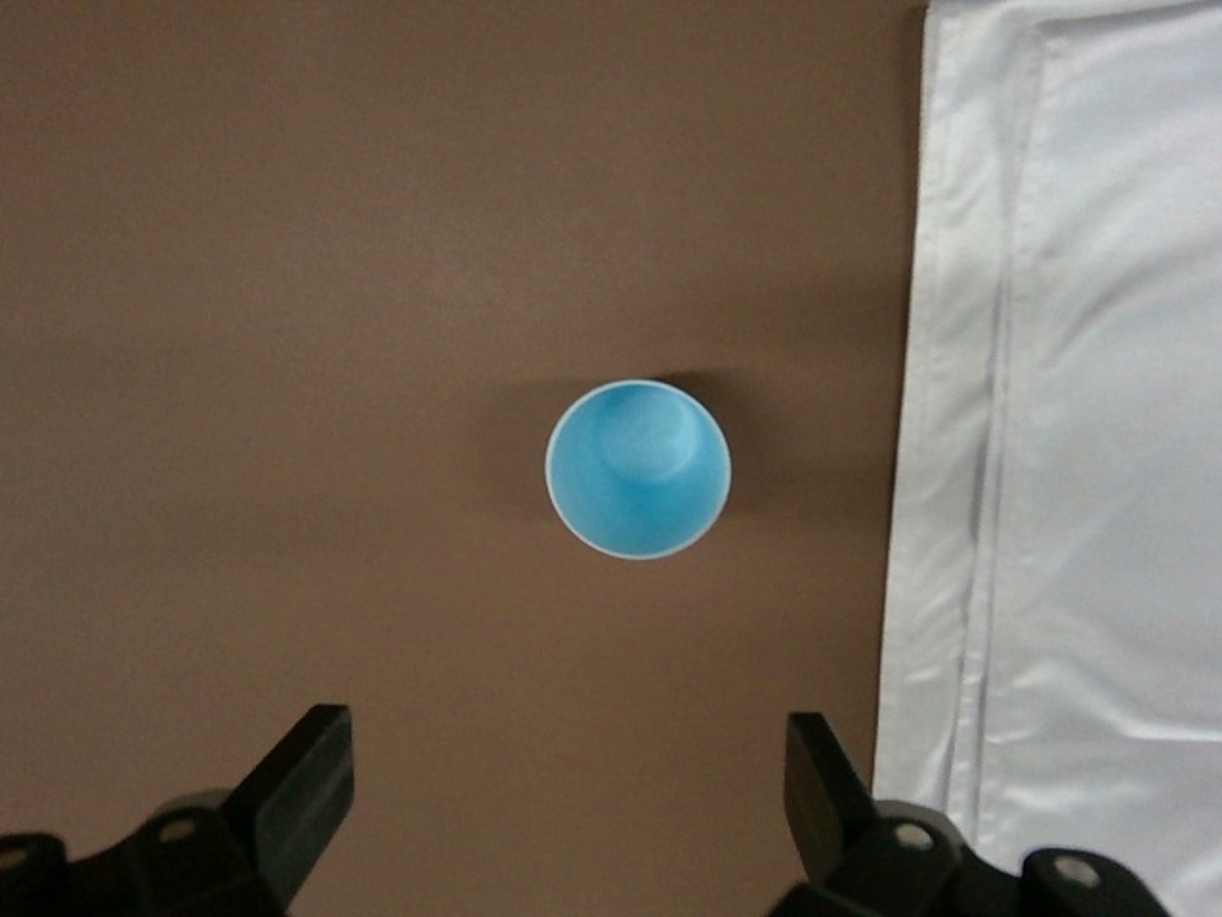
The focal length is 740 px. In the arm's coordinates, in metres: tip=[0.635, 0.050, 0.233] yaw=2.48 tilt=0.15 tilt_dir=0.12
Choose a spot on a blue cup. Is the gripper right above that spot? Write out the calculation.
Blue cup: at (638, 453)
Going straight down, the gripper lands at: (637, 527)
Error right in the picture ≈ -0.004 m
Error up in the picture ≈ 0.023 m
Picture right, in the arm's axes = (cos(yaw), sin(yaw)) = (cos(2.48), sin(2.48)) = (-0.789, 0.614)
Picture up, in the arm's axes = (-sin(yaw), cos(yaw)) = (-0.614, -0.789)
Move = error right × picture right + error up × picture up = -0.004 × (-0.789, 0.614) + 0.023 × (-0.614, -0.789) = (-0.011, -0.021) m
Target = tip + move = (0.635, 0.050) + (-0.011, -0.021) = (0.624, 0.029) m
Distance to move = √((-0.011)² + (-0.021)²) = 0.024 m
Lined up (within 0.02 m)? 0.024 ≥ 0.02, so no
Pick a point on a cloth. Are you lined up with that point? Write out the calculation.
Cloth: at (1051, 707)
Going straight down, the gripper lands at: (637, 527)
Error right in the picture ≈ 0.217 m
Error up in the picture ≈ -0.115 m
Picture right, in the arm's axes = (cos(yaw), sin(yaw)) = (cos(2.48), sin(2.48)) = (-0.789, 0.614)
Picture up, in the arm's axes = (-sin(yaw), cos(yaw)) = (-0.614, -0.789)
Move = error right × picture right + error up × picture up = 0.217 × (-0.789, 0.614) + (-0.115) × (-0.614, -0.789) = (-0.101, 0.224) m
Target = tip + move = (0.635, 0.050) + (-0.101, 0.224) = (0.534, 0.274) m
Distance to move = √((-0.101)² + 0.224²) = 0.246 m
Lined up (within 0.02 m)? 0.246 ≥ 0.02, so no
